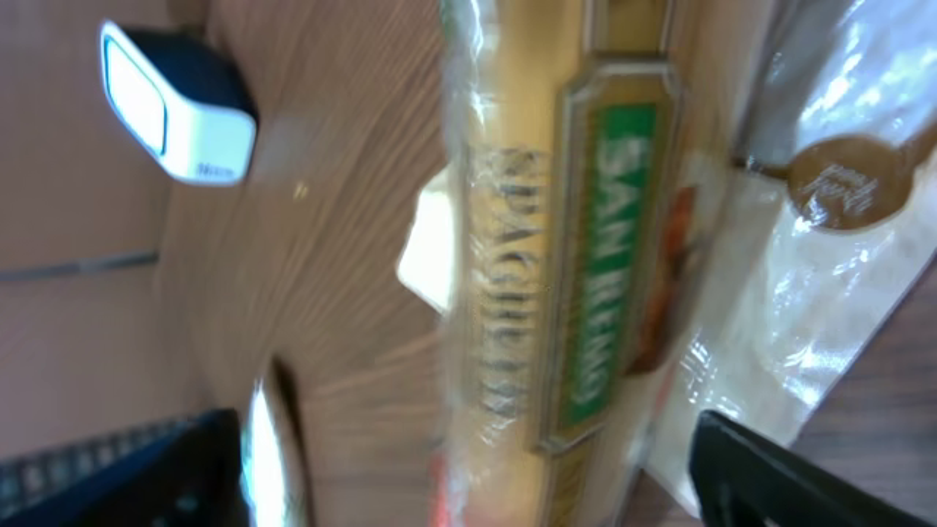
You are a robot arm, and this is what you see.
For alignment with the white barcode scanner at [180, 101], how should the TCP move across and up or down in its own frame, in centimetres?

22.5 to the left and 3.2 up

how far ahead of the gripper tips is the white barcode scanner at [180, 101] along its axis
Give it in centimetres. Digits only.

31.5

